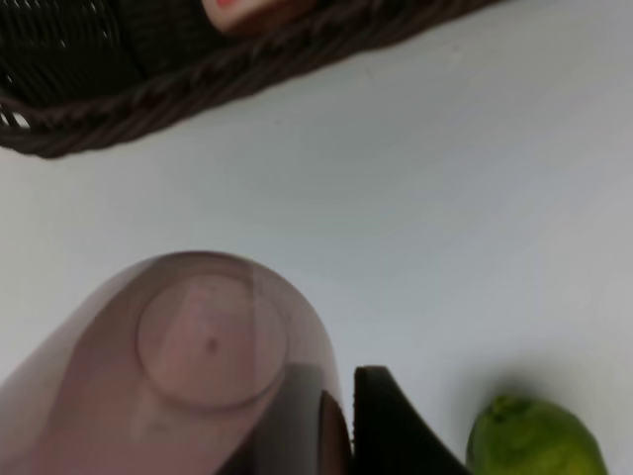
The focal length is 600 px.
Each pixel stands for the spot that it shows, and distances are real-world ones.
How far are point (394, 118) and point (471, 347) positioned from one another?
117 millimetres

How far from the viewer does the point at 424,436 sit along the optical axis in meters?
0.091

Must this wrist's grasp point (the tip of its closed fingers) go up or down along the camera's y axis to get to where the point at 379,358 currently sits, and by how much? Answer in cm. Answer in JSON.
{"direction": "down", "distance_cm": 2.8}

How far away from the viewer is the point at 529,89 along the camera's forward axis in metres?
0.275

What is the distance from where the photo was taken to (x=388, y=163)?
0.943 feet

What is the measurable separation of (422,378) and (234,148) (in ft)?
0.482

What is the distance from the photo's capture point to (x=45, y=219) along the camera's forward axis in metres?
0.312

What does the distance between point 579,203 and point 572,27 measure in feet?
0.257

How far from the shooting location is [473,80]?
0.910 ft

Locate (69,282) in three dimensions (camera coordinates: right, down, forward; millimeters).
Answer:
(-132, 21, 315)

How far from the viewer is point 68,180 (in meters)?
0.308

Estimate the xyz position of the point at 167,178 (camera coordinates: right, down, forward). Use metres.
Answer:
(-0.077, -0.032, 0.302)

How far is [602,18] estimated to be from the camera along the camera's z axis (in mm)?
267

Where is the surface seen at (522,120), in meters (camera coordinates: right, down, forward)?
(0.092, -0.056, 0.277)

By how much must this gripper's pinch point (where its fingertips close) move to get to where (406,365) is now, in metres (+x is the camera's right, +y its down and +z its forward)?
(0.038, 0.031, 0.175)

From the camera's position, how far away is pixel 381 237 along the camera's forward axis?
0.960 feet

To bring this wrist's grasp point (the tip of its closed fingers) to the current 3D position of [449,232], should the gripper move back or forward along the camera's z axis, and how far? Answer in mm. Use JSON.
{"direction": "forward", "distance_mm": 164}

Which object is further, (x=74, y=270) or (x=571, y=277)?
(x=74, y=270)

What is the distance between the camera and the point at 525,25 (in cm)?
27.1

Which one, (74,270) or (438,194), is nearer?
(438,194)

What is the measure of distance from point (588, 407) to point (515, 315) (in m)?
0.056

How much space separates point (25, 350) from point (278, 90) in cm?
19.3

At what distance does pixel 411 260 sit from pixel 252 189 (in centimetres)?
8.6

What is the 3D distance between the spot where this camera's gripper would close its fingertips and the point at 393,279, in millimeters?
174
